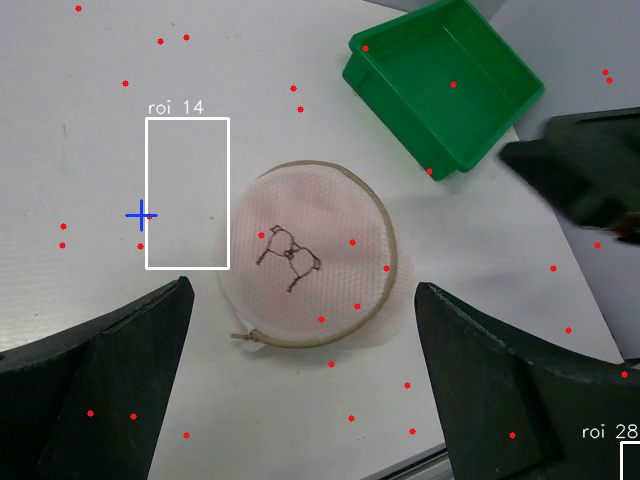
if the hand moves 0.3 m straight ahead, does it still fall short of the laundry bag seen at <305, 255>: Nope
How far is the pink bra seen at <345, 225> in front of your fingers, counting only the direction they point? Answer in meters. Something like 0.127 m.
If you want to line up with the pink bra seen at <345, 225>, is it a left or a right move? Should be right.
